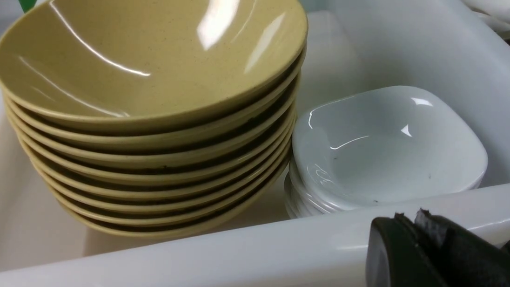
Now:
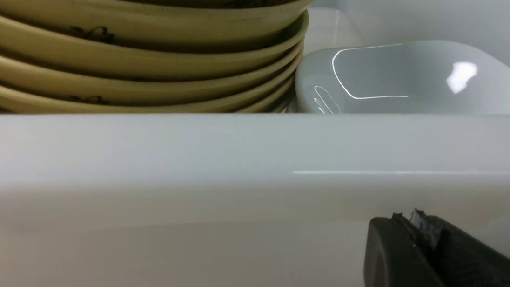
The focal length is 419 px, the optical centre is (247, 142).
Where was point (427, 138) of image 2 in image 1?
[360, 228]
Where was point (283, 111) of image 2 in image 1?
[285, 167]
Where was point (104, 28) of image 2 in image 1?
[164, 165]
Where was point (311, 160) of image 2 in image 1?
[296, 254]
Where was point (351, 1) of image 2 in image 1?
[339, 6]
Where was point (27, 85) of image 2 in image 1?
[121, 199]
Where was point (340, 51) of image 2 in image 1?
[324, 106]
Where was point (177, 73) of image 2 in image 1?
[211, 176]
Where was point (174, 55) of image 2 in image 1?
[208, 170]
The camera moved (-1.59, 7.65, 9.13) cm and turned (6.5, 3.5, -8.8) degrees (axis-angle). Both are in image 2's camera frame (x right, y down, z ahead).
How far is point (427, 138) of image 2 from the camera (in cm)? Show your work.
In image 1: (360, 228)
Lens distortion: small
Corrected for the turn = (360, 228) rotated by (-6.5, -3.5, 8.8) degrees = (318, 292)
Parallax in y = 292 − 138 = 154 px
Pixels from centre = 292 − 142 = 150 px
Depth = (focal length × move down − pixels from centre × move ahead) / parallax = (419 × 7.65 − 150 × 9.13) / 154 = (3205.35 − 1369.5) / 154 = 1835.85 / 154 = 11.9 cm
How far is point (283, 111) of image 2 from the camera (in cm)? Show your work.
In image 1: (285, 167)
Lens distortion: small
Corrected for the turn = (285, 167) rotated by (-6.5, -3.5, 8.8) degrees = (252, 219)
Parallax in y = 219 − 111 = 108 px
Pixels from centre = 219 − 142 = 77 px
Depth = (focal length × move down − pixels from centre × move ahead) / parallax = (419 × 7.65 − 77 × 9.13) / 108 = (3205.35 − 703.01) / 108 = 2502.34 / 108 = 23.2 cm
